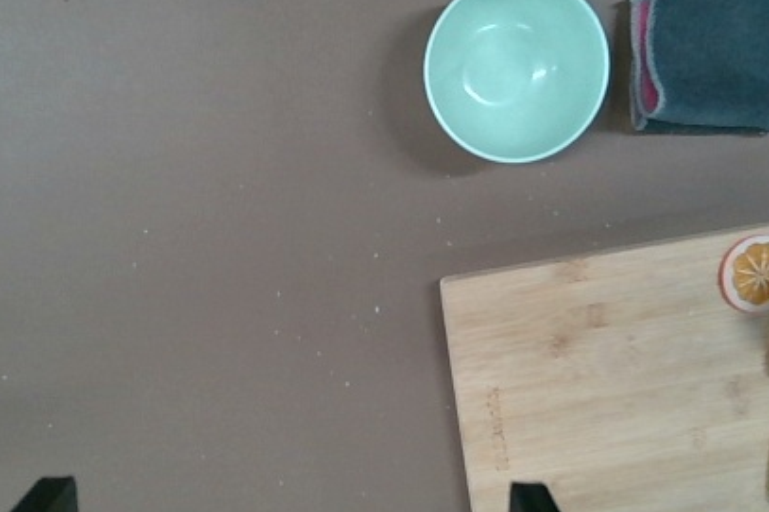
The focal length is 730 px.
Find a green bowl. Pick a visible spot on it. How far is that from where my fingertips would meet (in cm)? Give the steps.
Where the fingertips would meet: at (300, 500), depth: about 16.4 cm
Green bowl: at (518, 46), depth: about 50.1 cm
Forward = object depth - fingertip depth = 50.1 - 16.4 = 33.7 cm
Right of the fingertips: about 12.8 cm
Down from the fingertips: about -18.9 cm
Total distance = sqrt(forward^2 + right^2 + down^2) = sqrt(33.7^2 + 12.8^2 + (-18.9)^2) = 40.7 cm
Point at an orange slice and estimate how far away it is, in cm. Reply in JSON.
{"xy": [756, 276], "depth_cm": 53.4}
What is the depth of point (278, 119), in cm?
52.3
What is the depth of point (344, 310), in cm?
54.8
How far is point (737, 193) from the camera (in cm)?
54.1
